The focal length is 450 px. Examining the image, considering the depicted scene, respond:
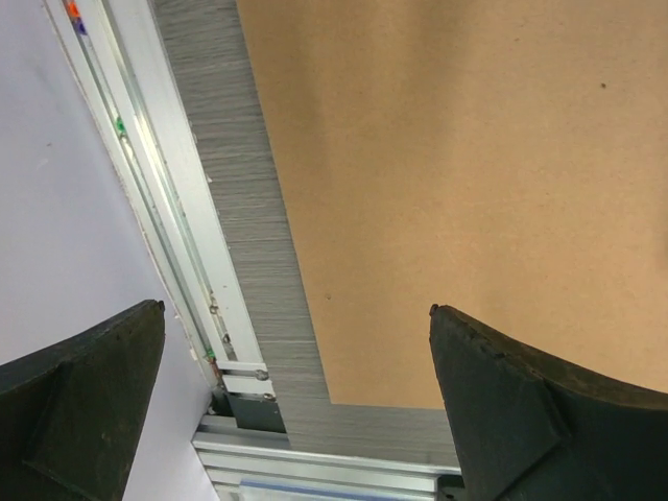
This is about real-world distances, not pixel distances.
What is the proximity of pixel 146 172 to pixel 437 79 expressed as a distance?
0.171 meters

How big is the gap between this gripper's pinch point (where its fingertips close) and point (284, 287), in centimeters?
12.6

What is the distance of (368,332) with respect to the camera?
281 mm

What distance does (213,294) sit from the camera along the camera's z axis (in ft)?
1.059

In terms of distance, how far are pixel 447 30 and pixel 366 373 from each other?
0.691 feet

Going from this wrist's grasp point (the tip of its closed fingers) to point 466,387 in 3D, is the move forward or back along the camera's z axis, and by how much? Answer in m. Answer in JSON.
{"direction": "back", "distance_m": 0.031}

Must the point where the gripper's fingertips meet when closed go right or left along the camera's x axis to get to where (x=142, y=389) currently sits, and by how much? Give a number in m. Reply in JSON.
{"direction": "left", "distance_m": 0.042}

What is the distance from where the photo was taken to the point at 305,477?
408 millimetres

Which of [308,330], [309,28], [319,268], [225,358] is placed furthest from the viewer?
[225,358]

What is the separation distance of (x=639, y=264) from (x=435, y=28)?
0.150 meters

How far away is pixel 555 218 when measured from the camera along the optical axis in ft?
0.716

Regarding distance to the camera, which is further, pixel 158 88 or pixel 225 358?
pixel 225 358

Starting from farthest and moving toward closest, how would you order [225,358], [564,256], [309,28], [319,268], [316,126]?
[225,358], [319,268], [564,256], [316,126], [309,28]

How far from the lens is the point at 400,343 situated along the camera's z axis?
0.283 meters

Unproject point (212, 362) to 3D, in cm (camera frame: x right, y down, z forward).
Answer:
(-10.4, 9.6, 37.8)

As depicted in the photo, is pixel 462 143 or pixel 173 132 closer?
pixel 462 143

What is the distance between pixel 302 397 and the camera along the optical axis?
0.335 meters

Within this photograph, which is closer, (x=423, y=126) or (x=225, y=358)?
(x=423, y=126)

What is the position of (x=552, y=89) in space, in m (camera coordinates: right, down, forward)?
(0.087, -0.065, 0.186)

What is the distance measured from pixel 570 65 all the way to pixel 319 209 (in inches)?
4.86

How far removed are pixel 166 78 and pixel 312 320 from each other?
0.160 metres

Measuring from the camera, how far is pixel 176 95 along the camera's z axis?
8.76 inches

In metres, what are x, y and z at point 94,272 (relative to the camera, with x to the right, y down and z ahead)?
(-0.155, 0.015, 0.281)

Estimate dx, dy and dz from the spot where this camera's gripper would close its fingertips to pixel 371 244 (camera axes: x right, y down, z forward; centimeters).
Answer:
(3.2, -2.2, 9.4)

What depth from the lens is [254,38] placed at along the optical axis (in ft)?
0.621

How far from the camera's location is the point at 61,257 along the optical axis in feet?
0.831

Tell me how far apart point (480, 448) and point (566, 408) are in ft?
0.131
